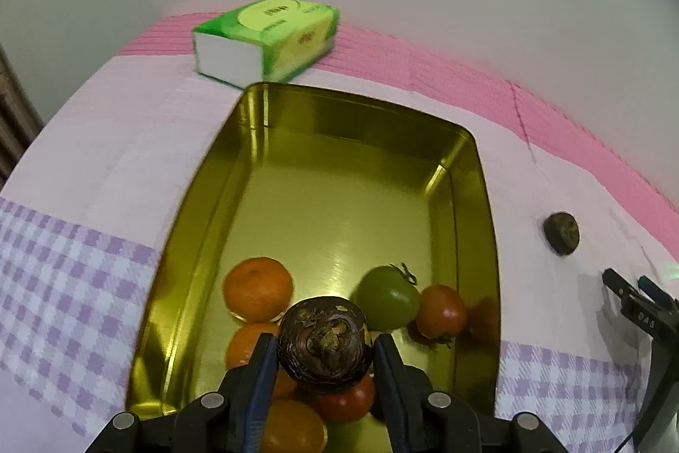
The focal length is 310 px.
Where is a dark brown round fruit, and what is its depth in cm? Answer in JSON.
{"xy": [322, 344], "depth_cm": 10.8}
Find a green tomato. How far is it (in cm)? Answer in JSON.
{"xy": [388, 298], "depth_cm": 16.0}
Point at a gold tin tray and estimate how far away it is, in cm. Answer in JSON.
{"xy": [353, 203], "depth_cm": 21.7}
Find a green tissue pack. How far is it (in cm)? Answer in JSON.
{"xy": [265, 43], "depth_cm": 20.6}
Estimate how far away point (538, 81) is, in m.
0.324
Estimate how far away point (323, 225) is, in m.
0.206
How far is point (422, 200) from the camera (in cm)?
22.7
